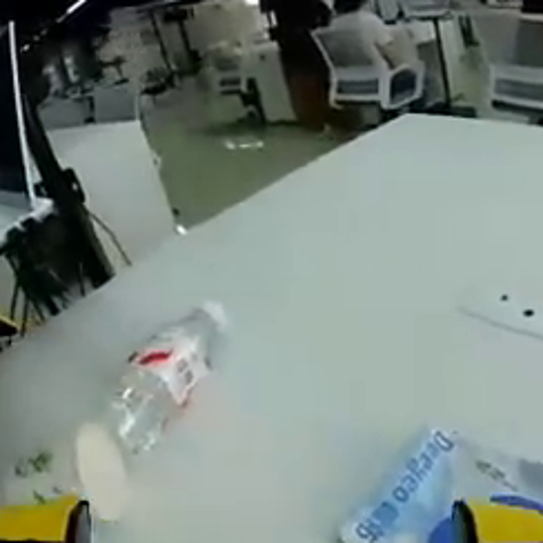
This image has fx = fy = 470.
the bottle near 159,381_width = 57 mm
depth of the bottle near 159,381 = 372 mm
